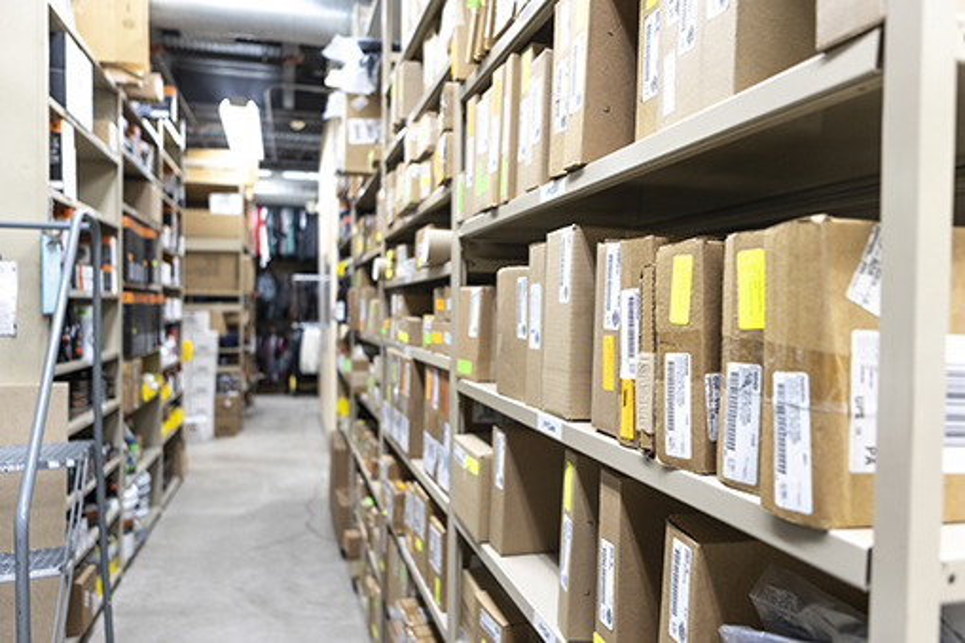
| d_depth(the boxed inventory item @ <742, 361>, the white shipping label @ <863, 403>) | 13.4 cm |
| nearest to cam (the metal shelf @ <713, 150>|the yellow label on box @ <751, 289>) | The yellow label on box |
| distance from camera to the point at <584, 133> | 136.5 cm |
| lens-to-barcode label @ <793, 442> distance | 88.2 cm |
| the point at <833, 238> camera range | 86.6 cm |
